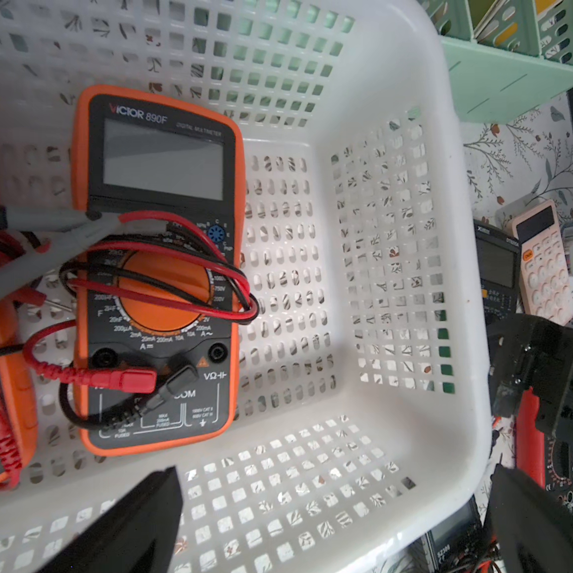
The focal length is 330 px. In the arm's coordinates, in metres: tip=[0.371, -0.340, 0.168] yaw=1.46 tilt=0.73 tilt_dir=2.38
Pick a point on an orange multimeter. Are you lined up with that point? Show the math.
Orange multimeter: at (158, 152)
Where the gripper would land if lowered straight down: (240, 409)
Error right in the image ≈ -0.047 m
Error up in the image ≈ 0.129 m
Image right, in the arm's axes = (cos(yaw), sin(yaw)) = (cos(1.46), sin(1.46)) = (0.111, 0.994)
Image up, in the arm's axes = (-sin(yaw), cos(yaw)) = (-0.994, 0.111)
Move = error right · image right + error up · image up = -0.047 · (0.111, 0.994) + 0.129 · (-0.994, 0.111) = (-0.133, -0.032) m
Goal = tip + move = (0.371, -0.340) + (-0.133, -0.032) = (0.238, -0.372) m
Distance to move = √((-0.133)² + (-0.032)²) = 0.137 m
Lined up (within 0.02 m)? 0.137 ≥ 0.02, so no
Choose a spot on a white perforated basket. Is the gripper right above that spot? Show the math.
White perforated basket: at (349, 456)
Where the gripper would land if lowered straight down: (240, 409)
Error right in the image ≈ 0.065 m
Error up in the image ≈ -0.031 m
Image right, in the arm's axes = (cos(yaw), sin(yaw)) = (cos(1.46), sin(1.46)) = (0.111, 0.994)
Image up, in the arm's axes = (-sin(yaw), cos(yaw)) = (-0.994, 0.111)
Move = error right · image right + error up · image up = 0.065 · (0.111, 0.994) + (-0.031) · (-0.994, 0.111) = (0.038, 0.061) m
Goal = tip + move = (0.371, -0.340) + (0.038, 0.061) = (0.409, -0.279) m
Distance to move = √(0.038² + 0.061²) = 0.072 m
Lined up (within 0.02 m)? 0.072 ≥ 0.02, so no
